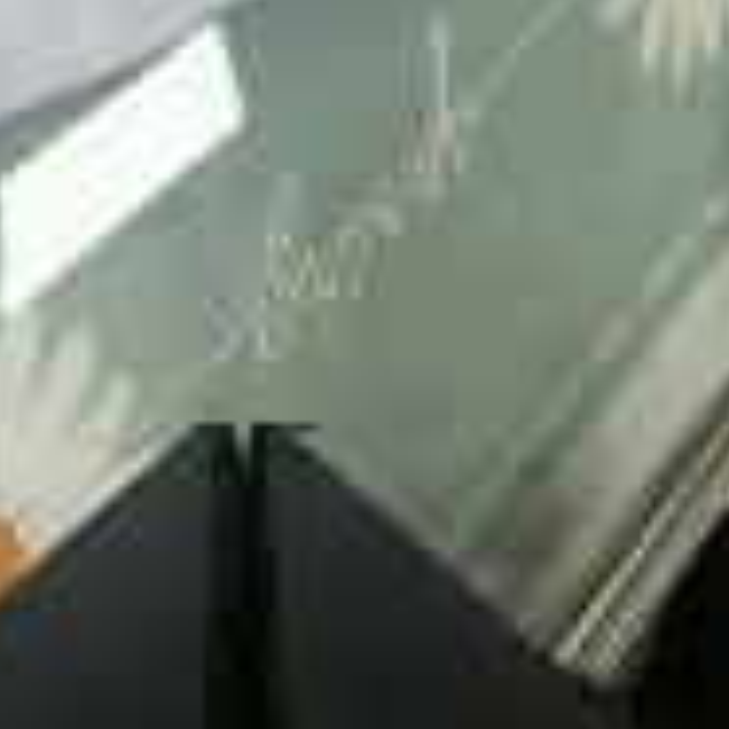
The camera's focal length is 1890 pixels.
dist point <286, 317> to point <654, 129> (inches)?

about 6.9 in

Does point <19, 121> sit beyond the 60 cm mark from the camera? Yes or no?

no

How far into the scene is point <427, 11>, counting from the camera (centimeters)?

about 45.8 cm

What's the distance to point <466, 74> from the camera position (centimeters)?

about 47.9 cm

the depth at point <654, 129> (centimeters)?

about 56.7 cm

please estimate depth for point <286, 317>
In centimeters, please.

about 43.9 cm

